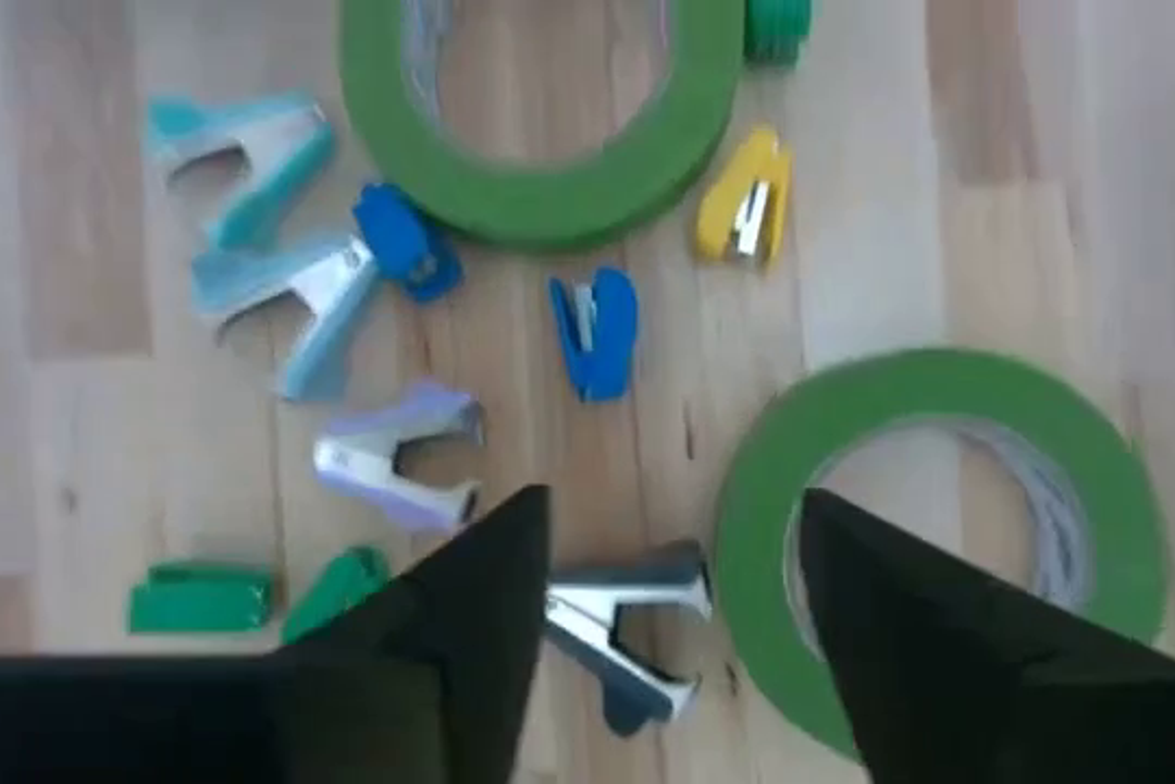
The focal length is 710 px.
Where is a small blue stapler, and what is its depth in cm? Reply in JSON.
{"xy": [597, 308], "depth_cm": 21.0}
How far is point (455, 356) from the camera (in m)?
0.23
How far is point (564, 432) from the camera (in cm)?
22.8
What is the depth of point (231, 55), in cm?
23.8
